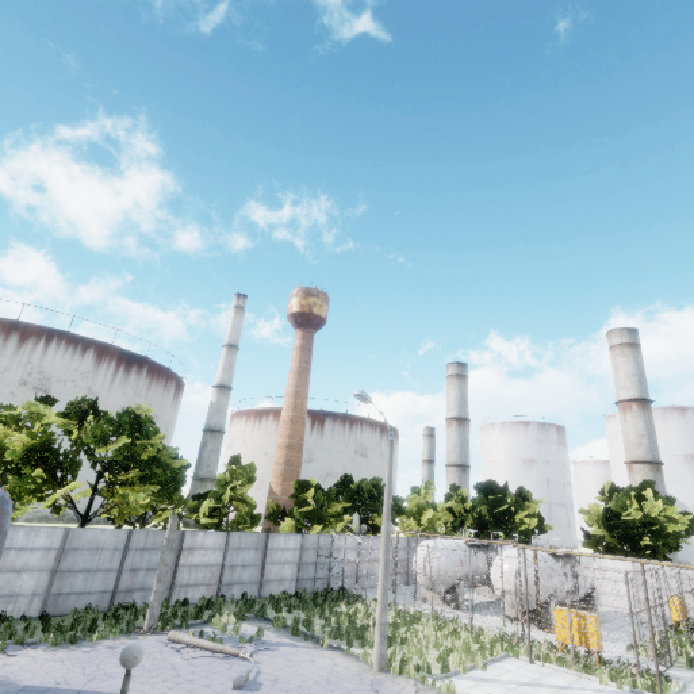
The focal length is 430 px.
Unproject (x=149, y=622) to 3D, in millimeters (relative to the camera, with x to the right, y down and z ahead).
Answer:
(-8365, 11784, 19023)

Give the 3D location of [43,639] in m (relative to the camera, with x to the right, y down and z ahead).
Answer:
(-11.32, 10.98, 16.90)

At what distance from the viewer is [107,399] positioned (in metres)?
80.6

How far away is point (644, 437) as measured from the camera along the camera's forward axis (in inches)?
2905

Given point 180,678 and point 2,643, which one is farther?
point 2,643

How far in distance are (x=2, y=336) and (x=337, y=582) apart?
236 ft

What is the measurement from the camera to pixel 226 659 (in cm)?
1660

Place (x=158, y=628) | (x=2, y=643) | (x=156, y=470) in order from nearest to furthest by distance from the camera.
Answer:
(x=2, y=643) < (x=158, y=628) < (x=156, y=470)

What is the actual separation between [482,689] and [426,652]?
3.48m

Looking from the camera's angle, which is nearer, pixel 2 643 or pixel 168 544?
pixel 2 643

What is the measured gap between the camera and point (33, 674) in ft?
46.4

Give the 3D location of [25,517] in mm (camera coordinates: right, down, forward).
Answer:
(-49352, 26303, 68999)

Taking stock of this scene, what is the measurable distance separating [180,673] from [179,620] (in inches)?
282

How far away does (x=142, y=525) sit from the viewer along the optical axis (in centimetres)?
3007

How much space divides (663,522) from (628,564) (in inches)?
211

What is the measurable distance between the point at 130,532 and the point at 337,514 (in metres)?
17.0

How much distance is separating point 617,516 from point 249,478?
106 feet

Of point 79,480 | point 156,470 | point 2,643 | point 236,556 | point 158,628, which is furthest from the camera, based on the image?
point 79,480

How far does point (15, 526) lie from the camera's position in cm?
2007

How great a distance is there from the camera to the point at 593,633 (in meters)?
18.3

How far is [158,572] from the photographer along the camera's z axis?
1970 centimetres

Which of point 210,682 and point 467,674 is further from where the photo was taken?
point 467,674

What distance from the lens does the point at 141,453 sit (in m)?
24.8
